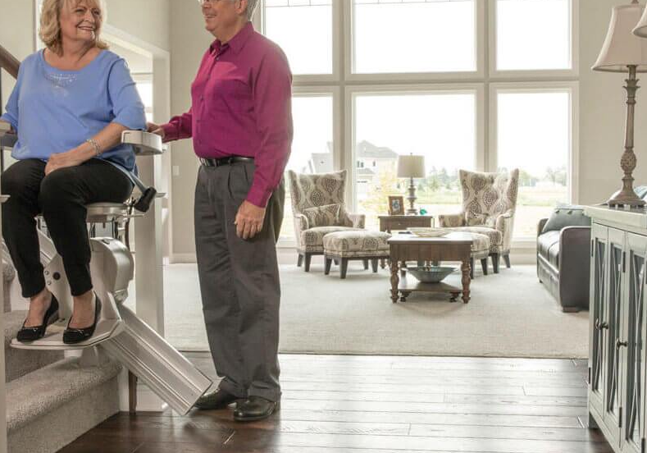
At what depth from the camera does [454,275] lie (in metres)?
7.38

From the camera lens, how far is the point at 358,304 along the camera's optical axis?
18.8ft

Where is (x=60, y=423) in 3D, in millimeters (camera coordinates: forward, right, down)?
(2570, -869, 652)

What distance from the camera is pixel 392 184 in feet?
29.9

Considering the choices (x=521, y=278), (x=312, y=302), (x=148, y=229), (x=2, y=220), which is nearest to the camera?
(x=2, y=220)

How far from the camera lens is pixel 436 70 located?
883cm

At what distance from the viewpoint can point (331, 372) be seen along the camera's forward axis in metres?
3.63

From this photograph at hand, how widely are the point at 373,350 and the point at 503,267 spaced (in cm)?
443

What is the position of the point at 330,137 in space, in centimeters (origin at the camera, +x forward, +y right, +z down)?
(909, 8, -106)

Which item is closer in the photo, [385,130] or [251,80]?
[251,80]

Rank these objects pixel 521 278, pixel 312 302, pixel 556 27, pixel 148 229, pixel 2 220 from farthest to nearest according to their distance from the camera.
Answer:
1. pixel 556 27
2. pixel 521 278
3. pixel 312 302
4. pixel 148 229
5. pixel 2 220

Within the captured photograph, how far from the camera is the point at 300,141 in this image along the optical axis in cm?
920

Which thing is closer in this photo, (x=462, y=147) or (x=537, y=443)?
(x=537, y=443)

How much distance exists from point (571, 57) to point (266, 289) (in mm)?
6774

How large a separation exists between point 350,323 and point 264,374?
2.03 metres

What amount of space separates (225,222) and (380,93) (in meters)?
6.35

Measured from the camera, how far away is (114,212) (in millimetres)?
2557

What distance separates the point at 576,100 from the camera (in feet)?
27.9

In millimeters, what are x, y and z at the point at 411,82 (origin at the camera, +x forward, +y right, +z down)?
(8865, 1027, -1684)

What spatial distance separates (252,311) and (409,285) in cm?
341

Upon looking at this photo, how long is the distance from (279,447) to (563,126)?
7011 mm

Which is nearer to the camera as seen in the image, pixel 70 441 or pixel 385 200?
pixel 70 441

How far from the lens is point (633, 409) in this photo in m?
2.12
